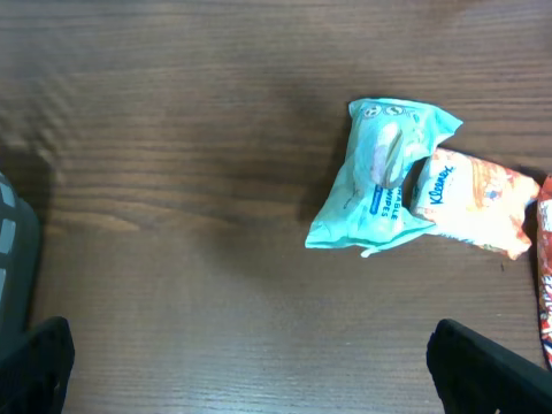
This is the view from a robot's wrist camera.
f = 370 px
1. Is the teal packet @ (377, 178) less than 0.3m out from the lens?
yes
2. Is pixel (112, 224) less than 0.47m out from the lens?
yes
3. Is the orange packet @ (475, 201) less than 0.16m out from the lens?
no
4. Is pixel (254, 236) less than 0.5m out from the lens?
yes
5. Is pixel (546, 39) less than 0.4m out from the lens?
yes
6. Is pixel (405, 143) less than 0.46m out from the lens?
yes
